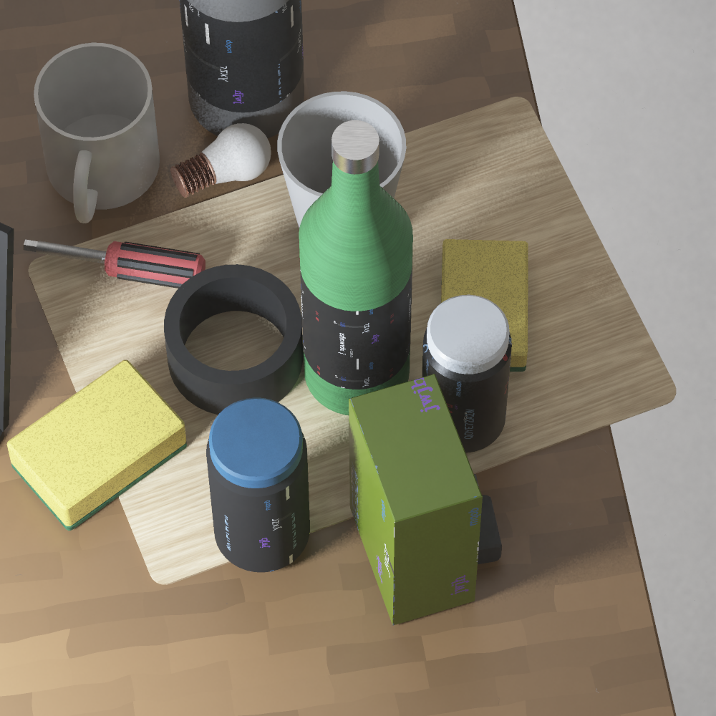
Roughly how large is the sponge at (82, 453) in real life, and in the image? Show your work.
Physical size ≈ 11.1 cm
Opposite edges: (32, 490), (161, 397)
Apparent size = sqrt((161 - 32)^2 + (490 - 397)^2) = 159 px
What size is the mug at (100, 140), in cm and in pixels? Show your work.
Physical size ≈ 12.4 cm
Opposite edges: (84, 44), (112, 208)
Apparent size = sqrt((112 - 84)^2 + (208 - 44)^2) = 166 px
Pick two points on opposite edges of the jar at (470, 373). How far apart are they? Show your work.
Physical size ≈ 5.9 cm
Opposite edges: (422, 370), (508, 376)
Apparent size = sqrt((508 - 422)^2 + (376 - 370)^2) = 86 px
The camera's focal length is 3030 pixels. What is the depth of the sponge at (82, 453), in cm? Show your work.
Distance from the camera = focal length * physical size / apparent size = 3030 * 11.1 / 159 = 211.5 cm
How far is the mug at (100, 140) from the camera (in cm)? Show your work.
Distance from the camera = focal length * physical size / apparent size = 3030 * 12.4 / 166 = 226.3 cm
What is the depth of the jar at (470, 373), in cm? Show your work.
Distance from the camera = focal length * physical size / apparent size = 3030 * 5.9 / 86 = 207.9 cm
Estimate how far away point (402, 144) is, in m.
2.139
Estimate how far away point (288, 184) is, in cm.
214.4
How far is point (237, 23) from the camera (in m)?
2.138
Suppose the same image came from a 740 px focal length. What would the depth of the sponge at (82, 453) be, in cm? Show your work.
Distance from the camera = focal length * physical size / apparent size = 740 * 11.1 / 159 = 51.7 cm
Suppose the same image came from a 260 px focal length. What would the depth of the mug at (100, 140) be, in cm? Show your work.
Distance from the camera = focal length * physical size / apparent size = 260 * 12.4 / 166 = 19.4 cm
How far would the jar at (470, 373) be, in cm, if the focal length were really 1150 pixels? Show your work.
Distance from the camera = focal length * physical size / apparent size = 1150 * 5.9 / 86 = 78.9 cm
